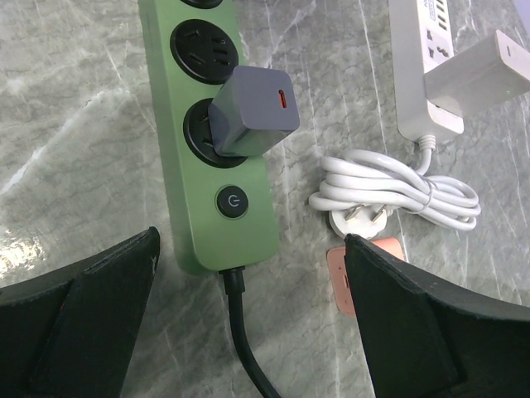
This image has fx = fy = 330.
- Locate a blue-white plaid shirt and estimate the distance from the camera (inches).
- I can't see the blue-white plaid shirt here.
- Find the green power strip and give the pixel.
- column 186, row 240
- Find the depth of the grey charger at column 252, row 112. (in inches) Tell me briefly.
- Roughly 5.1 inches from the viewpoint.
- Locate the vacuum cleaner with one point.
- I don't see any vacuum cleaner in this image.
